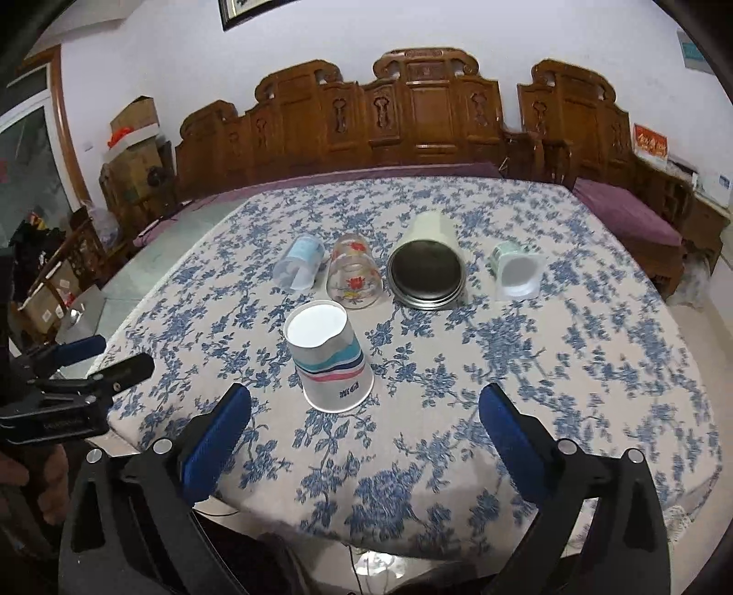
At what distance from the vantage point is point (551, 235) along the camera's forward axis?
0.425 m

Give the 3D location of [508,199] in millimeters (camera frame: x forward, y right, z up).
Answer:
(560, 334, 253)

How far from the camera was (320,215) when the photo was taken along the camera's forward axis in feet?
1.967

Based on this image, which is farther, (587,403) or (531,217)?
(531,217)

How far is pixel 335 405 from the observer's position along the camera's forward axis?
0.242 metres

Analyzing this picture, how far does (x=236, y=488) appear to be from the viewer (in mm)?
195

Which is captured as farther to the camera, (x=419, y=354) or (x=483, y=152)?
(x=483, y=152)

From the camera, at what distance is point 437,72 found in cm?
97.8

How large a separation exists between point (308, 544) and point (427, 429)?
0.463 feet

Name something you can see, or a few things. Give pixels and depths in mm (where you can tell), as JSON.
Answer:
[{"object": "clear plastic cup", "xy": [298, 264]}, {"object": "tablecloth", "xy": [527, 394], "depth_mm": 225}, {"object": "small green-white cup", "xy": [518, 270], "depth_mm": 299}, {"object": "cream steel-lined mug", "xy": [429, 266], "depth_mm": 329}, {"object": "white paper cup", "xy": [331, 362], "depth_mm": 211}, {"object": "carved wooden bench", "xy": [412, 124], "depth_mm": 1158}]

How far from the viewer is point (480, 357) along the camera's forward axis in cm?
26.8

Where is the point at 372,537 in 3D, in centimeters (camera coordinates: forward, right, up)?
(15.8, 0.6, -16.9)

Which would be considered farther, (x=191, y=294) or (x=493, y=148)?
(x=493, y=148)

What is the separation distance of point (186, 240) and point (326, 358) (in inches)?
28.53

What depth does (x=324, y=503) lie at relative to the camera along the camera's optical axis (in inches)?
7.19

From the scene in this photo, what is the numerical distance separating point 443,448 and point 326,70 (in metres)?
1.644

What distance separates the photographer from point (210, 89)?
121.5 centimetres

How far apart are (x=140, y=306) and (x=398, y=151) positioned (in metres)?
1.275
